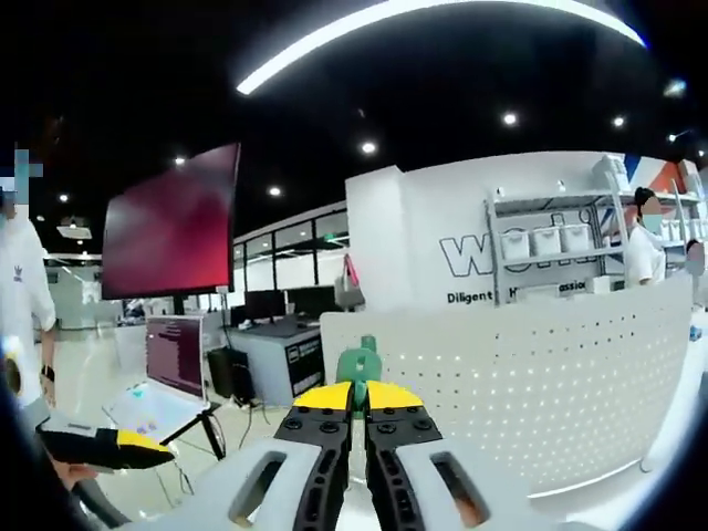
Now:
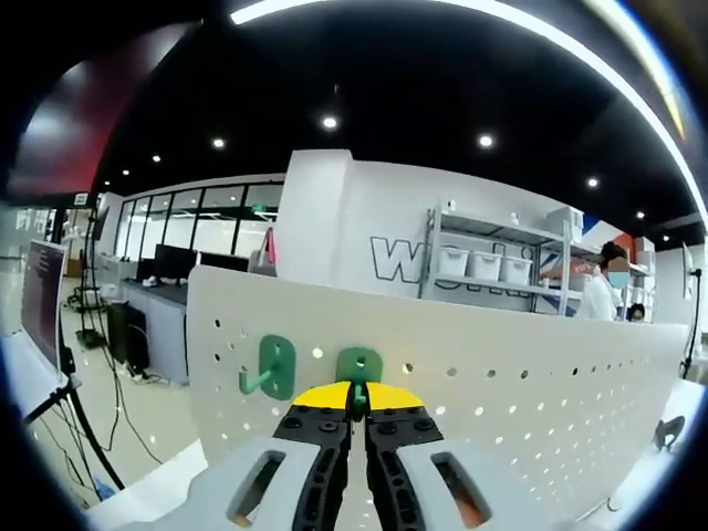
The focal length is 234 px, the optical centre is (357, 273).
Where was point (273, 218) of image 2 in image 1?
[347, 242]
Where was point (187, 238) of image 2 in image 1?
[270, 279]
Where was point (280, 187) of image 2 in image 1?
[344, 214]
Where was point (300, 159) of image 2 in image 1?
[354, 185]
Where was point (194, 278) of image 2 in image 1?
[323, 318]
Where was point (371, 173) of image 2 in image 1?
[421, 180]
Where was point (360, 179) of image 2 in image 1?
[413, 189]
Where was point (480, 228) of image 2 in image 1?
[534, 205]
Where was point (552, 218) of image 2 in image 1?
[596, 172]
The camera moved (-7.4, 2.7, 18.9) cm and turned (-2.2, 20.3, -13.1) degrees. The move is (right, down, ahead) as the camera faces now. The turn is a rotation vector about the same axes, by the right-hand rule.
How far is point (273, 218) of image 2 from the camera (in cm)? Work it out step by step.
Same point in image 1: (347, 242)
Lens distortion: small
Without the rotation = (347, 242) rotated by (2.2, -20.3, 13.1) degrees = (269, 218)
Shift in x = 269 - 273 = -4 px, too small to triangulate
Depth: about 323.0 cm
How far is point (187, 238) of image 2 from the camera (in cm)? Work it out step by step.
Same point in image 1: (270, 279)
Lens distortion: too large to triangulate
Depth: about 346.3 cm
